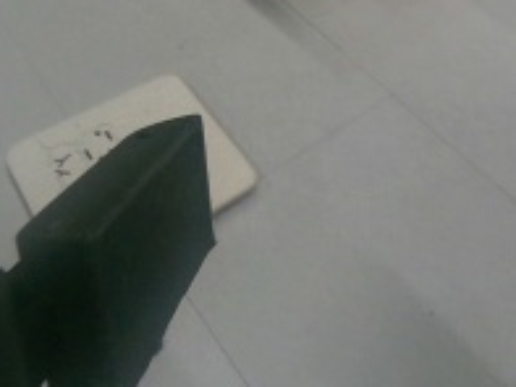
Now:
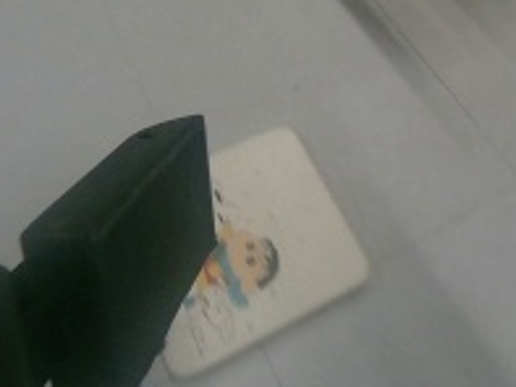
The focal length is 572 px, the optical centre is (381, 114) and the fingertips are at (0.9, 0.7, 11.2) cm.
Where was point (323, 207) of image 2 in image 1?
[210, 133]
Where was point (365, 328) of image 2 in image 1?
[259, 228]
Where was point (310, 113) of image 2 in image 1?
[194, 64]
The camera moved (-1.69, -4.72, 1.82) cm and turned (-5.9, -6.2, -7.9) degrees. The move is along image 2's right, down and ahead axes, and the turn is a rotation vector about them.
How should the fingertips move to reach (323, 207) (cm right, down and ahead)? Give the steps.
In image 1: (210, 133)
Lens distortion: small
Corrected for the turn = (210, 133) rotated by (5.9, 6.2, 7.9) degrees = (278, 55)
Shift in y = 55 - 207 = -152 px
Pixels from centre = 55 - 114 = -59 px
Depth = (focal length * move down - pixels from centre * move ahead) / shift = (572 * (-4.72) - (-59) * 1.82) / (-152) = (-2699.84 - (-107.38)) / (-152) = -2592.46 / (-152) = 17.1 cm
Right of the camera = (x - centre x) * depth / focal length = (323 - 381) * 17.1 / 572 = -1.7 cm
Down from the camera = (y - centre y) * depth / focal length = (207 - 114) * 17.1 / 572 = 2.8 cm
Offset = (right, down, depth) - fingertips = (-1.7, 2.8, 17.1) - (0.9, 0.7, 11.2) = (-2.6, 2.1, 5.9) cm
Would closing now pinch that exact spot? no
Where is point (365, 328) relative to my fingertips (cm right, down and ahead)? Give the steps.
In image 1: (259, 228)
Lens distortion: small
Corrected for the turn = (259, 228) rotated by (5.9, 6.2, 7.9) degrees = (314, 153)
Shift in y = 153 - 328 = -175 px
Pixels from centre = 153 - 114 = 39 px
Depth = (focal length * move down - pixels from centre * move ahead) / shift = (572 * (-4.72) - 39 * 1.82) / (-175) = (-2699.84 - 70.98) / (-175) = -2770.82 / (-175) = 15.8 cm
Right of the camera = (x - centre x) * depth / focal length = (365 - 381) * 15.8 / 572 = -0.4 cm
Down from the camera = (y - centre y) * depth / focal length = (328 - 114) * 15.8 / 572 = 5.9 cm
Offset = (right, down, depth) - fingertips = (-0.4, 5.9, 15.8) - (0.9, 0.7, 11.2) = (-1.3, 5.2, 4.6) cm
Would closing now pinch that exact spot? no
